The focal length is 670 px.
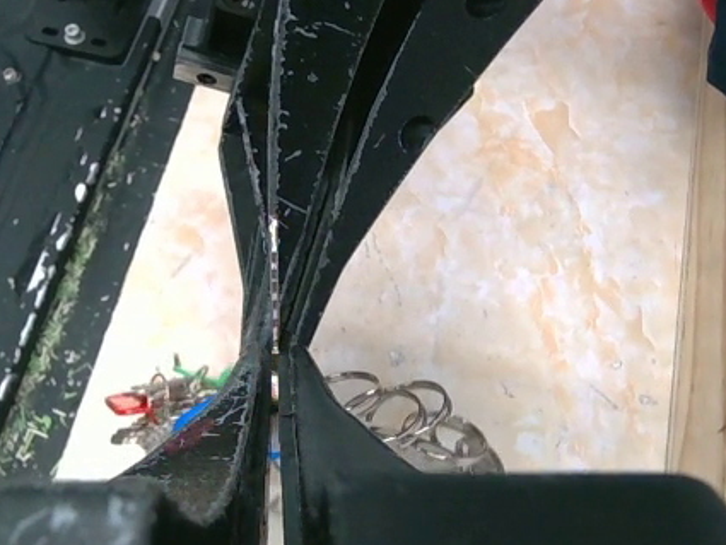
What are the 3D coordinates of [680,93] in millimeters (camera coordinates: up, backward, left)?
(127, -492, -223)

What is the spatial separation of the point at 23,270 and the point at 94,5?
199 mm

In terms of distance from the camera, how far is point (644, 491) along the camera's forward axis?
46mm

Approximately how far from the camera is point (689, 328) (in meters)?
0.404

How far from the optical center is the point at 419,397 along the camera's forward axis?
1.243 feet

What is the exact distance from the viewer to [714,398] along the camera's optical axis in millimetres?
358

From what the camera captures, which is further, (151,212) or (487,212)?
(487,212)

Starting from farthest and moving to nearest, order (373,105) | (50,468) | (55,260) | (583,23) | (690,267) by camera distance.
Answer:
1. (583,23)
2. (690,267)
3. (55,260)
4. (50,468)
5. (373,105)

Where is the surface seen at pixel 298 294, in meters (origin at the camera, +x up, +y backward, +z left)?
(-0.006, -0.167, 0.016)

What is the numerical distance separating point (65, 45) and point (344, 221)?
36.1 centimetres

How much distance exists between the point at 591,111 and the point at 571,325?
0.525 ft

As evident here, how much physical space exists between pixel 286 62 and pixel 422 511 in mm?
113

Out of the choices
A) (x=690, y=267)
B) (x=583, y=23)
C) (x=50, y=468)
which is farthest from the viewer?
(x=583, y=23)

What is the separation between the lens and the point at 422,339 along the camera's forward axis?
15.46 inches

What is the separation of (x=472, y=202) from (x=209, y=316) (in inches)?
7.10

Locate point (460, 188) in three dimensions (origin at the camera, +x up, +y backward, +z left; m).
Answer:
(0.054, -0.436, -0.061)

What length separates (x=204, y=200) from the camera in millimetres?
409

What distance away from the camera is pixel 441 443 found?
0.371 metres

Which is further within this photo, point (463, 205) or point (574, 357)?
point (463, 205)

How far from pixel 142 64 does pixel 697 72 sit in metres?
0.394

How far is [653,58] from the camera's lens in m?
0.501

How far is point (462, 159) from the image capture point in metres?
0.445
